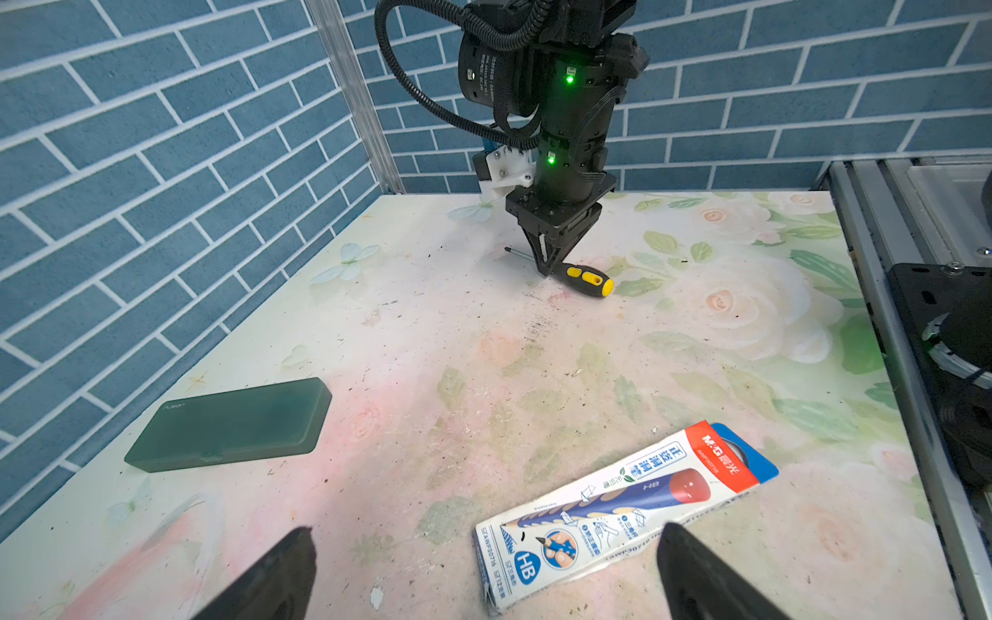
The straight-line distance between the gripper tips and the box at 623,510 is 17cm.
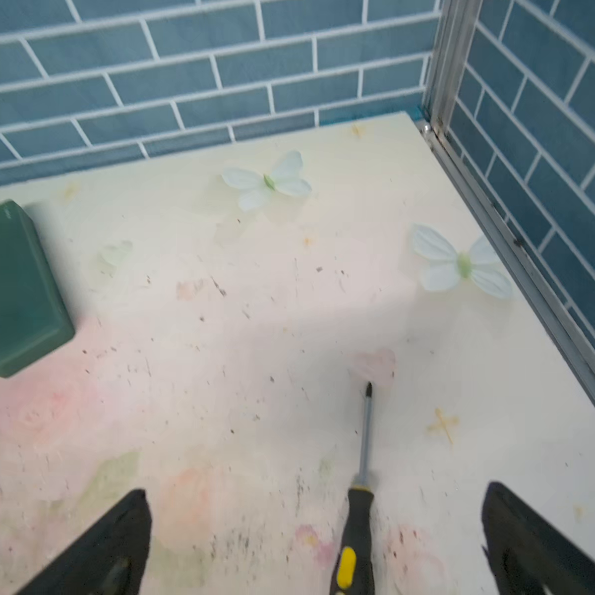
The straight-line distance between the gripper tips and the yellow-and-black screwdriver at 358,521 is 16cm.
